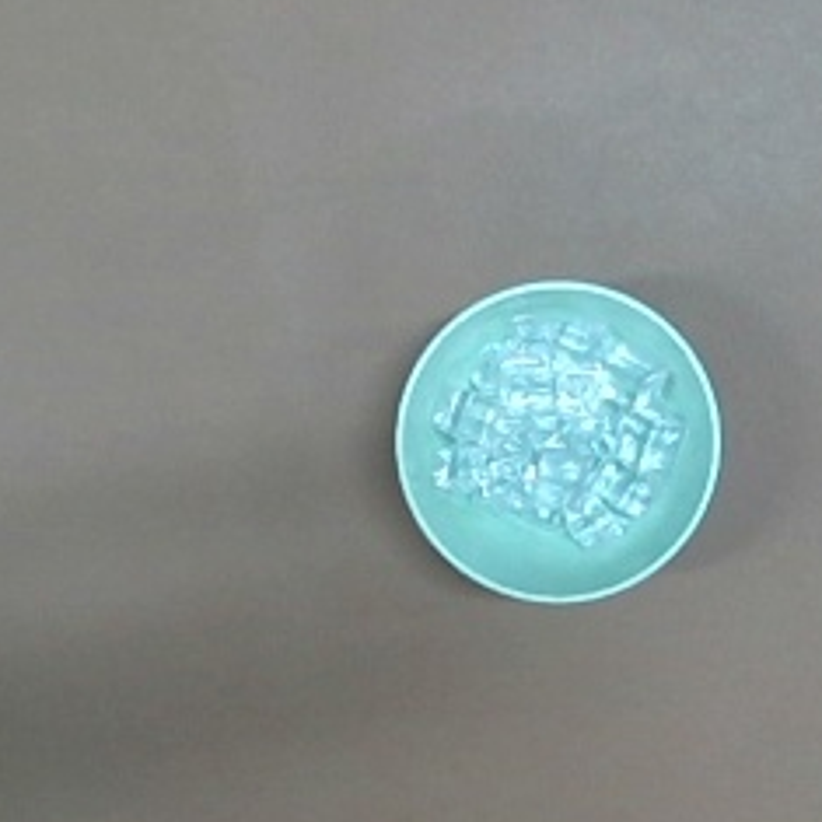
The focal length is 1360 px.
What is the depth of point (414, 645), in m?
0.631
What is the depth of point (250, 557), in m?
0.624
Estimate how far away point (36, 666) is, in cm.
63.6
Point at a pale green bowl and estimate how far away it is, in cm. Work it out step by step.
Position in the image: (494, 550)
Edges: (444, 328), (669, 553)
Apparent size = √((669 − 444)² + (553 − 328)²) = 318 px
Actual size ≈ 13.4 cm
Distance from the camera = focal length × actual size ÷ apparent size = 1360 × 13.4 ÷ 318 = 57.3 cm
